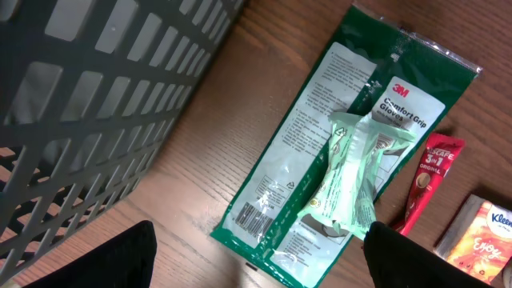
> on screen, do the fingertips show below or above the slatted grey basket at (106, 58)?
The fingertips appear below the slatted grey basket at (106, 58) in the picture.
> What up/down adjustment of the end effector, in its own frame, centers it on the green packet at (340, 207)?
The gripper's vertical error to the green packet at (340, 207), expressed in its own frame, is 9.0 cm down.
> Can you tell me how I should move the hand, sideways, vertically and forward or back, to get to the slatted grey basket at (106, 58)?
I'd say 6.6 cm to the left, 5.6 cm up and 4.9 cm forward.
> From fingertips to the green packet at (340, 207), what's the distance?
Approximately 17.2 cm.
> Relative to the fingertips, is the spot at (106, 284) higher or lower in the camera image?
The spot at (106, 284) is lower in the camera image.
